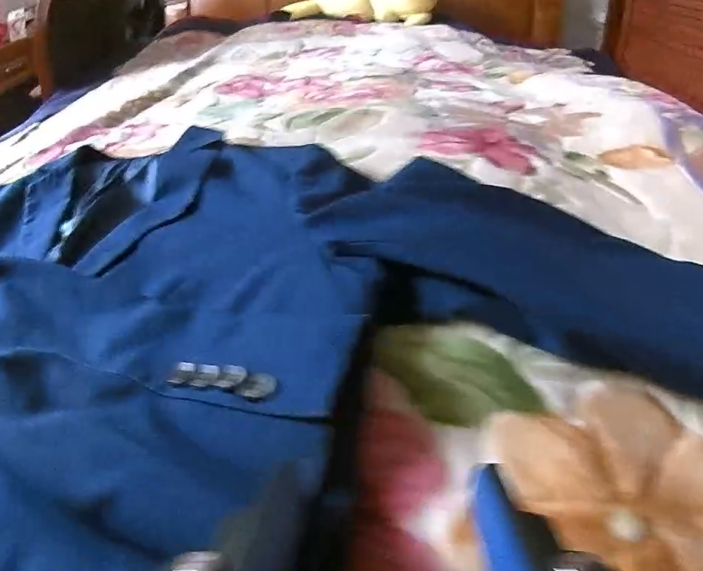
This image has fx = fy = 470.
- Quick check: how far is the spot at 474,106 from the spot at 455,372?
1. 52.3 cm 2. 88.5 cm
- 1. 52.3 cm
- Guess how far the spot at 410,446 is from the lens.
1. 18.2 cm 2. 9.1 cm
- 1. 18.2 cm
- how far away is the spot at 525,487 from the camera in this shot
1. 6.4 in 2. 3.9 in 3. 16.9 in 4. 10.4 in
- 1. 6.4 in
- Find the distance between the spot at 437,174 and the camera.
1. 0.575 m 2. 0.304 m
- 2. 0.304 m
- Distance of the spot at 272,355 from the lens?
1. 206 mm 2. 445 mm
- 1. 206 mm
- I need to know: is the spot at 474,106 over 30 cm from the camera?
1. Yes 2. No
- 1. Yes
